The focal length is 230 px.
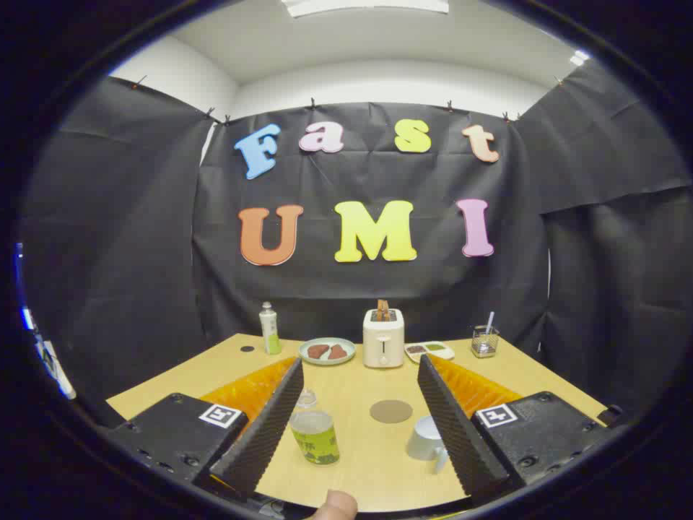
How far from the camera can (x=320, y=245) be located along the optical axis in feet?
3.172

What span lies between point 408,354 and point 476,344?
24.1 cm

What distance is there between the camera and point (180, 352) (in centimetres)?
79.1

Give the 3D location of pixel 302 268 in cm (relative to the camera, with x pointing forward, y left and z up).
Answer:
(96.0, 18.2, -3.9)

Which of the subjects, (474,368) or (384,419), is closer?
(384,419)

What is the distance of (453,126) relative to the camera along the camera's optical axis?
95.2 cm

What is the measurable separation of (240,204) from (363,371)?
97.4cm

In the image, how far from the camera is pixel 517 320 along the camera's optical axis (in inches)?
33.18

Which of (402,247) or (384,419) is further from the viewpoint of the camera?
(402,247)

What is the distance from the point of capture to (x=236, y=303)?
95.3cm

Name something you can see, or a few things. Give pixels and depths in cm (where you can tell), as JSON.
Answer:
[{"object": "white ceiling light panel", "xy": [364, 1]}, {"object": "pale wooden worktop", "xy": [351, 390], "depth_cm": 49.5}]

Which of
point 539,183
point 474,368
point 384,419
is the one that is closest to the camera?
point 384,419

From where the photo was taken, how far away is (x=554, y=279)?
0.786 meters

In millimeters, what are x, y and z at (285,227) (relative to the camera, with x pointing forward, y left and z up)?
(989, 268, 161)

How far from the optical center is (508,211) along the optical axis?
0.879 m

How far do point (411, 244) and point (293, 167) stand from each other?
0.688m

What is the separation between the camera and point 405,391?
0.471 meters

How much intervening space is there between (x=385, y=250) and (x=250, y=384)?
0.875 m
